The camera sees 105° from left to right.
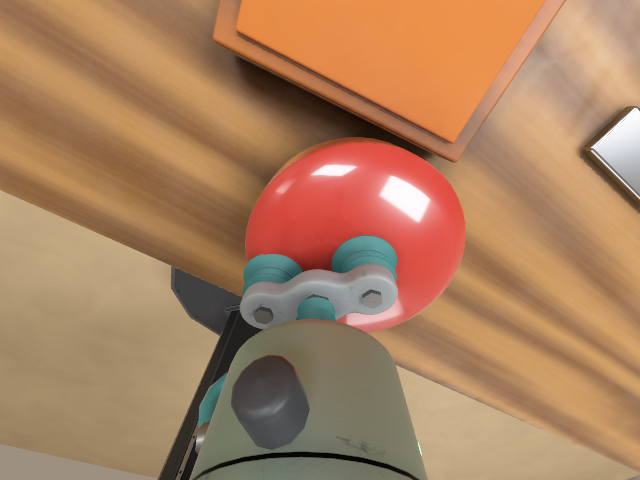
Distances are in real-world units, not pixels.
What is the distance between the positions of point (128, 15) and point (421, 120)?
164 millimetres

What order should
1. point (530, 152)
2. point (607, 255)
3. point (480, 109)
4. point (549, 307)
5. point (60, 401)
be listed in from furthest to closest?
1. point (60, 401)
2. point (549, 307)
3. point (607, 255)
4. point (530, 152)
5. point (480, 109)

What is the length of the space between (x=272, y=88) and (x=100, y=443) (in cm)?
296.3

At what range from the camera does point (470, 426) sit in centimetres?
182.0

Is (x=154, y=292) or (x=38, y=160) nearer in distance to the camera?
(x=38, y=160)

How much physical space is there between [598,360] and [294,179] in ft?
1.25

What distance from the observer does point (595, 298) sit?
224 mm

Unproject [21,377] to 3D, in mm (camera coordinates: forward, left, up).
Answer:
(1527, 1850, -852)

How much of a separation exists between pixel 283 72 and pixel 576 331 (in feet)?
1.13

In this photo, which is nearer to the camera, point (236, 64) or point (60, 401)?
point (236, 64)

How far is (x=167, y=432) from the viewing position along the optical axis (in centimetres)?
184.5

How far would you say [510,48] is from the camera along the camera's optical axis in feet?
0.37

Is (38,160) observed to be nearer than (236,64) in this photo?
No

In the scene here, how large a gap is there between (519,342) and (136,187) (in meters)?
0.37

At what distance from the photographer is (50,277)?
3.836 ft

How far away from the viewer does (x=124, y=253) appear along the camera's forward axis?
1108mm

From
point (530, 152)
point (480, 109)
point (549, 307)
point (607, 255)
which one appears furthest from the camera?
point (549, 307)

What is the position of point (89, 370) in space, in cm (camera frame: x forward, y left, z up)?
(149.8, 140.0, -79.3)

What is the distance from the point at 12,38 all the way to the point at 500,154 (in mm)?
295

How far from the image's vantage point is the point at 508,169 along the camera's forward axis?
0.555ft

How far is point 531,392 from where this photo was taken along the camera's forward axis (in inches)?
11.51

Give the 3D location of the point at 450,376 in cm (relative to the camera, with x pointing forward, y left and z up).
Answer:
(27.7, -14.7, -15.4)

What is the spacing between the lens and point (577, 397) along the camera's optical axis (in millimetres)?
298
